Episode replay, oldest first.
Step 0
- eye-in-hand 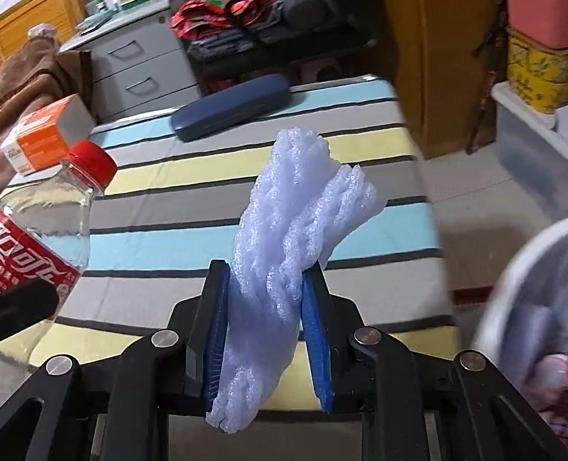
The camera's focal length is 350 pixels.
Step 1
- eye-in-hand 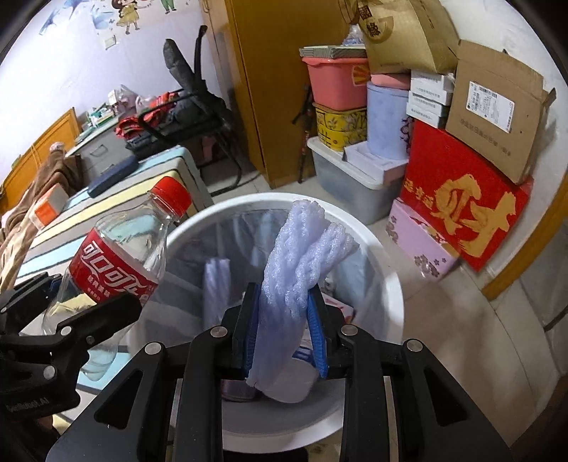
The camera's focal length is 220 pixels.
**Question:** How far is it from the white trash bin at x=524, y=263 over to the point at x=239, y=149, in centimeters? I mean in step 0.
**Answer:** 28.3 cm

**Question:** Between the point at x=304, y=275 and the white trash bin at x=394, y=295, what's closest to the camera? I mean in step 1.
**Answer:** The point at x=304, y=275

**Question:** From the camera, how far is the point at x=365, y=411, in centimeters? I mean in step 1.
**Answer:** 4.0 cm

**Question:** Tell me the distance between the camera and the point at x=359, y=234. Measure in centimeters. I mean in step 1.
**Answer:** 18.3 cm

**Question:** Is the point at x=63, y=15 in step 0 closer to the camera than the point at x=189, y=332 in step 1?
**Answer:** No

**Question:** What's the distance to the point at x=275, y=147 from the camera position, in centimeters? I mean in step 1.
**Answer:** 90.5 cm

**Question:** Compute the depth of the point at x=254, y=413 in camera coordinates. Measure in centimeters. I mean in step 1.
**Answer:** 13.0 cm

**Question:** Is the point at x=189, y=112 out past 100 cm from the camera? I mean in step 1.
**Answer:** No

